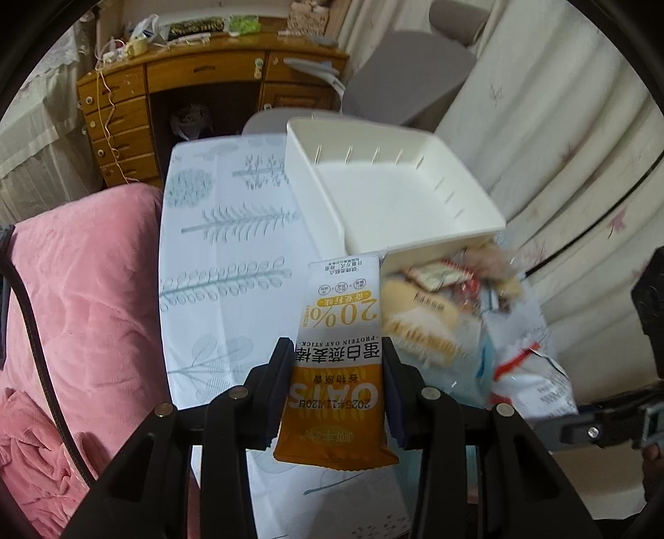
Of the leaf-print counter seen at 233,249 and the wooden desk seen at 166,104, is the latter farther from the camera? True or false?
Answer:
True
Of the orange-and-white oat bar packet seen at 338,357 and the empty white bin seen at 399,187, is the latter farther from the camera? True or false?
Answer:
True
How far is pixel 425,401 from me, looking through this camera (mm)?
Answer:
Approx. 72 millimeters
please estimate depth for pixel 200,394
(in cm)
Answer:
Approx. 21.4 centimeters
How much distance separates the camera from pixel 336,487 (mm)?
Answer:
Approx. 202 millimeters
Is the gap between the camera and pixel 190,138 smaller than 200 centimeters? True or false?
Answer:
True
